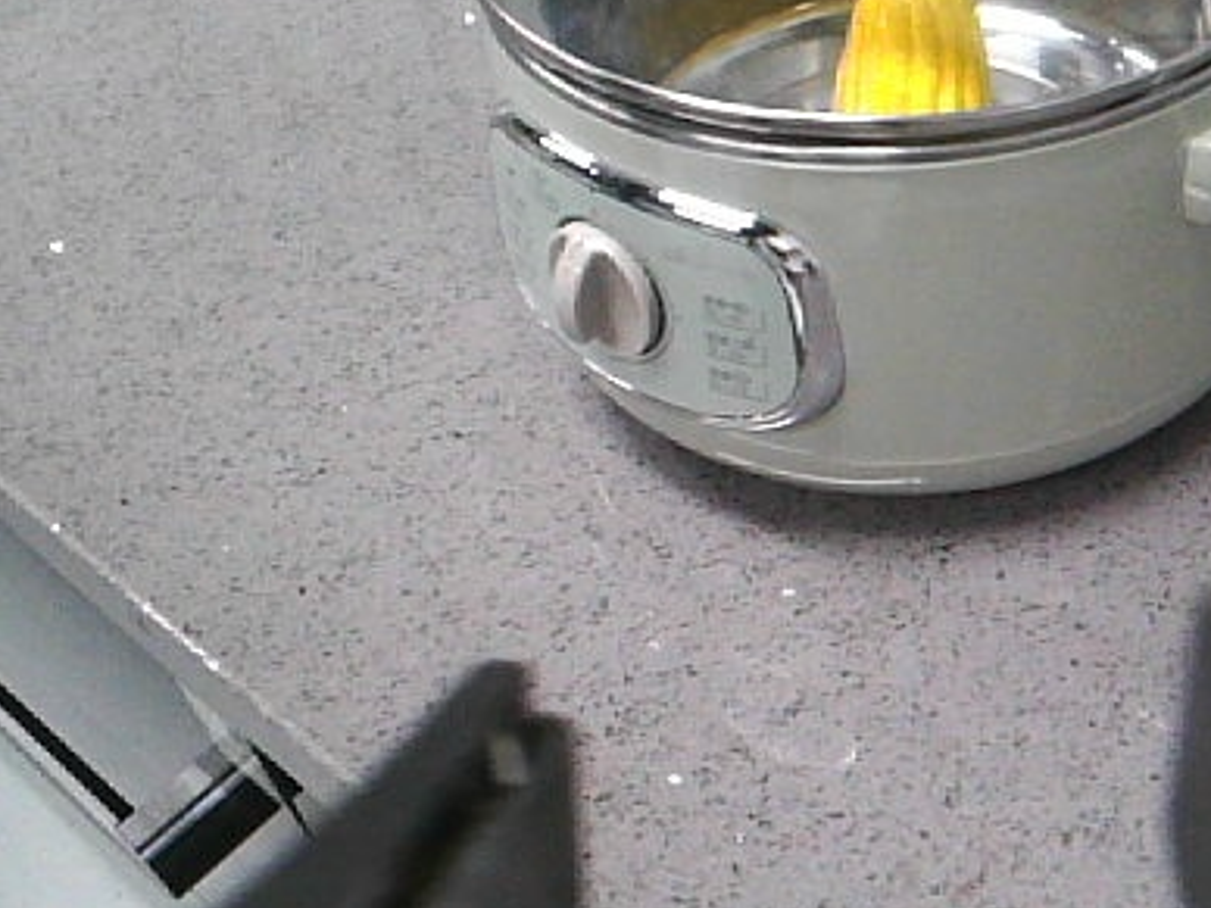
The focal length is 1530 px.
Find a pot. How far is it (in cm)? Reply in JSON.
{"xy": [947, 301], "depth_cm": 37.5}
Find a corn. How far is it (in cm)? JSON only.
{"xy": [912, 57], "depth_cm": 46.2}
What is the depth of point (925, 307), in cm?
37.6
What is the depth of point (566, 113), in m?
0.385
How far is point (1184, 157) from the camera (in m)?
0.370
